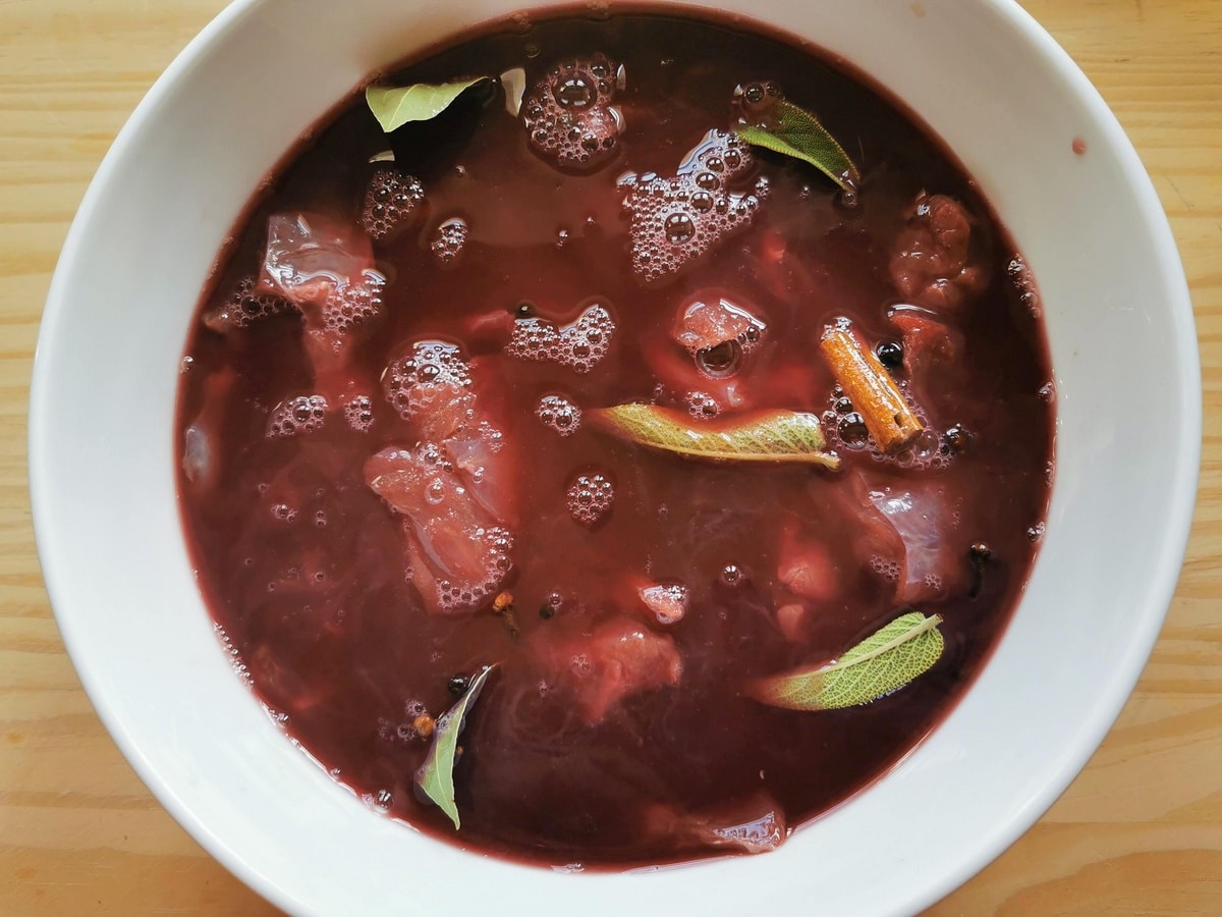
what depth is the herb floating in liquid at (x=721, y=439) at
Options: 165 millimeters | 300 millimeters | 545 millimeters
300 millimeters
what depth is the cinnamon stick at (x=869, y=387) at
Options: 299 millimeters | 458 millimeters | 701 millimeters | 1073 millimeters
299 millimeters
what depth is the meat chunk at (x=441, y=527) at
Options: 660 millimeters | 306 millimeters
306 millimeters
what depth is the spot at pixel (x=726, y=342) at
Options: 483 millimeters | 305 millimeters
305 millimeters
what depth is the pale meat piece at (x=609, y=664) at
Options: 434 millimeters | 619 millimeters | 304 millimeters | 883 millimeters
304 millimeters
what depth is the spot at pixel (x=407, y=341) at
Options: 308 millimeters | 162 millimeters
308 millimeters
